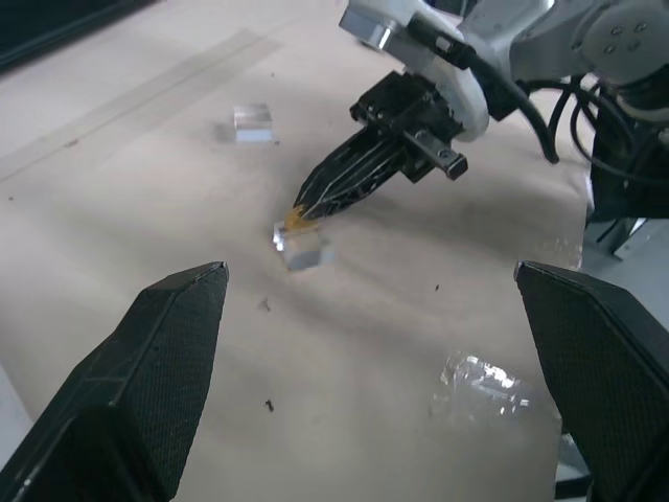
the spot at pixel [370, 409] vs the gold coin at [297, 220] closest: spot at pixel [370, 409]
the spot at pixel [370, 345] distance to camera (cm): 23.0
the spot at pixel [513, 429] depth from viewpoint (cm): 21.2
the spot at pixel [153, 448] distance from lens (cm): 6.2
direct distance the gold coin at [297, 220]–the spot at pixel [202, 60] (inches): 10.0
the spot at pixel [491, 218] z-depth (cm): 31.2
